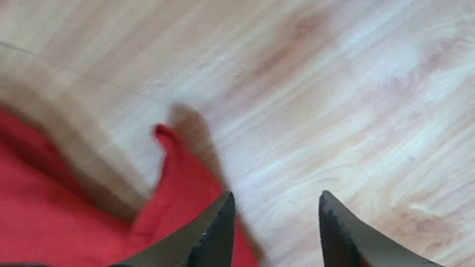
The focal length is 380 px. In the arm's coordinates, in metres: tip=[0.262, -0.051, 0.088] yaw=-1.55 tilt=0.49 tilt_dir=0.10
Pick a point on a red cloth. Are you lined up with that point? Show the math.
Red cloth: pixel (36, 216)
Spot straight below the gripper: (283, 140)
Offset right in the picture ≈ -0.141 m
Offset up in the picture ≈ -0.038 m
Picture right, in the arm's axes = (cos(yaw), sin(yaw)) = (cos(-1.55), sin(-1.55)) = (0.021, -1.000)
Picture up, in the arm's axes = (-sin(yaw), cos(yaw)) = (1.000, 0.021)
Move = offset right * picture right + offset up * picture up = -0.141 * (0.021, -1.000) + (-0.038) * (1.000, 0.021) = (-0.041, 0.140) m
New position = tip + move = (0.262, -0.051) + (-0.041, 0.140) = (0.221, 0.089) m
Length of the move = sqrt((-0.041)^2 + 0.140^2) = 0.146 m
Lined up (within 0.02 m)? 0.146 >= 0.02, so no
